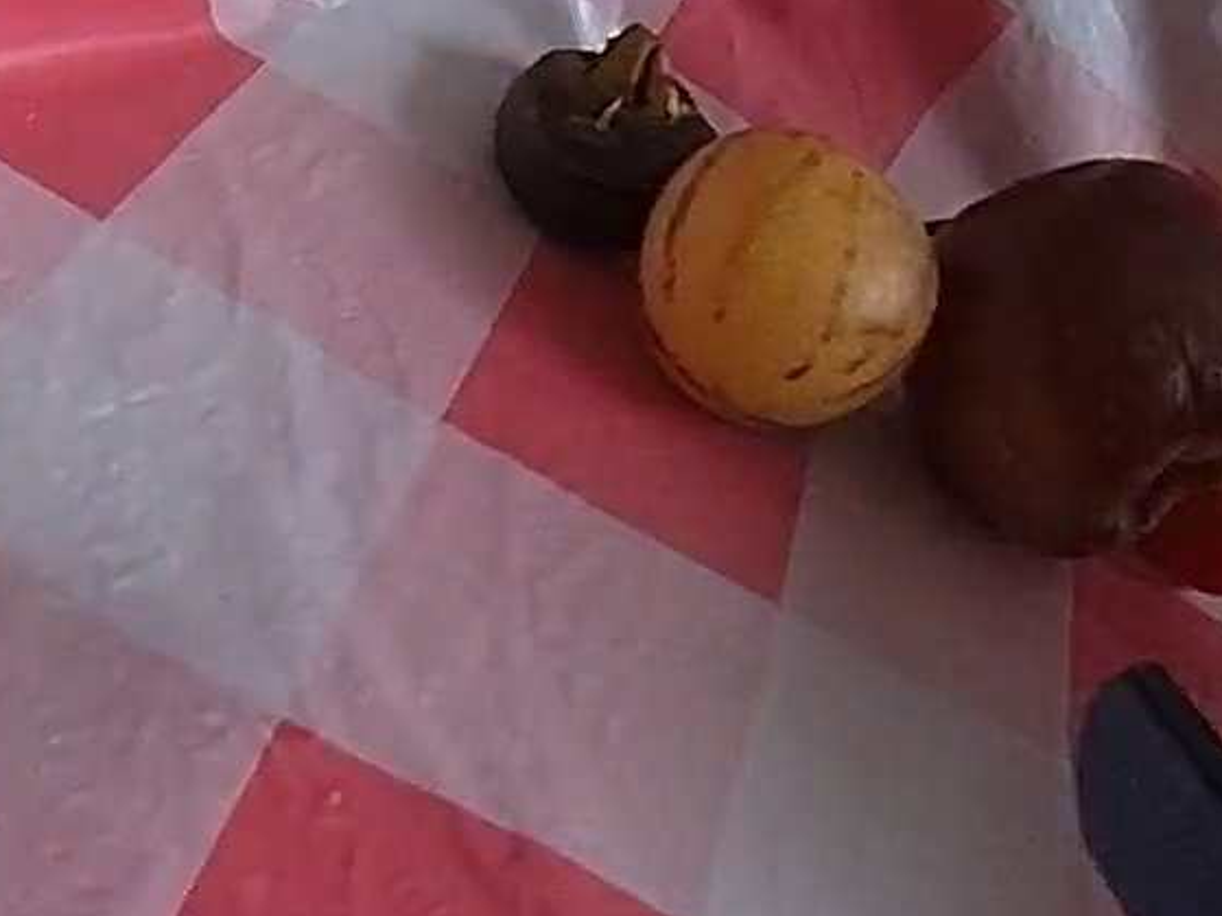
> Imagine someone sliding the large dark red fruit at column 1098, row 366 over to the yellow speckled fruit at column 781, row 259. Right or left, in the image?
left
> Does the width of the yellow speckled fruit at column 781, row 259 fall short of 76 millimetres? Reply YES or NO.
YES
